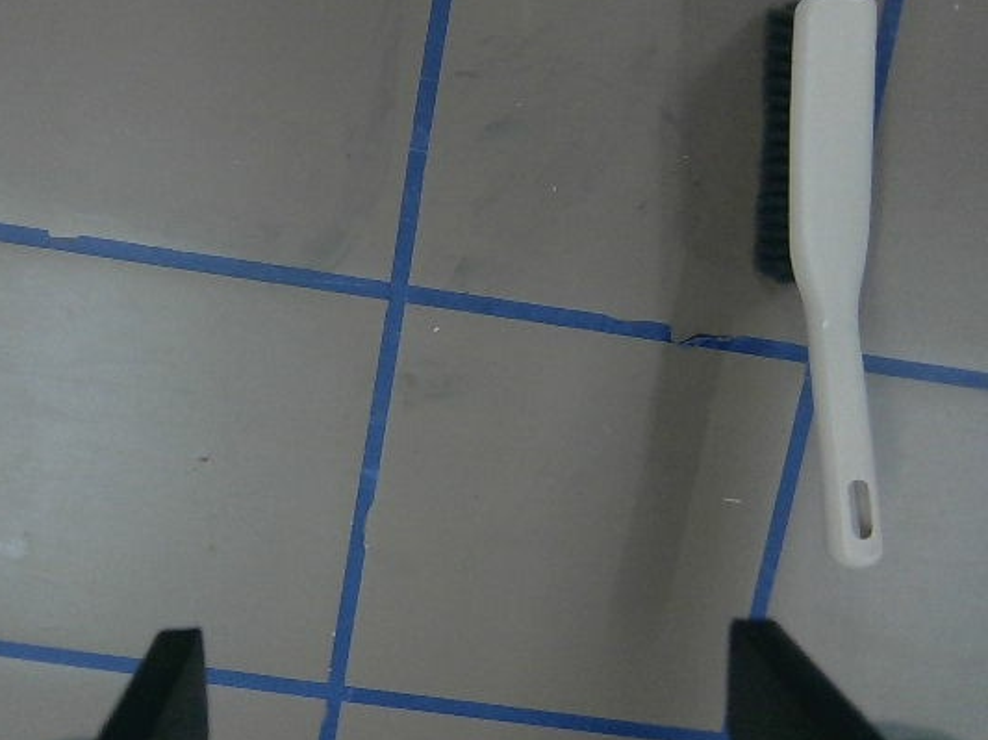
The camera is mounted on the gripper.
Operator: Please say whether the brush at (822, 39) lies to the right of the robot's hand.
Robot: Yes
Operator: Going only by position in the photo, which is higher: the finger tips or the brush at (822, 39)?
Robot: The brush at (822, 39)
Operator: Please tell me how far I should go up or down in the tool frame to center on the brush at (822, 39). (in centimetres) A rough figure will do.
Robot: 17 centimetres up
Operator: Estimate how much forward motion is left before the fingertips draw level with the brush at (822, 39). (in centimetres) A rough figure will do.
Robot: Roughly 26 centimetres
